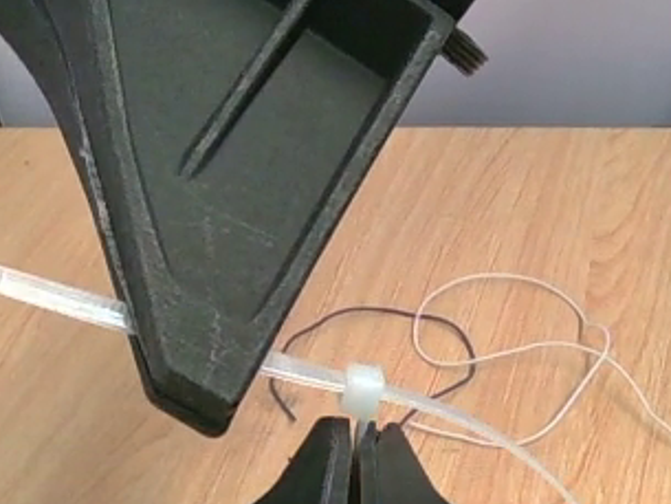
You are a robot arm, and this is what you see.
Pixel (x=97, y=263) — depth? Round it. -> about 58 centimeters
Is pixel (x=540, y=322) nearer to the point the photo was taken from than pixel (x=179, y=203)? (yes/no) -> no
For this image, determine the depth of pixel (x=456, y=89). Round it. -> about 73 centimeters
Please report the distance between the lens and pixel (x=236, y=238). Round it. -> about 13 centimeters
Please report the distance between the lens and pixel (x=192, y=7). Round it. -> about 15 centimeters
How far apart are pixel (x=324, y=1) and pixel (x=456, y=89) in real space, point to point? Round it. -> about 59 centimeters
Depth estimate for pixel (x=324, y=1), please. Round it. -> about 16 centimeters
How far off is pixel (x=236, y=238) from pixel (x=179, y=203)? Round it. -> about 1 centimeter
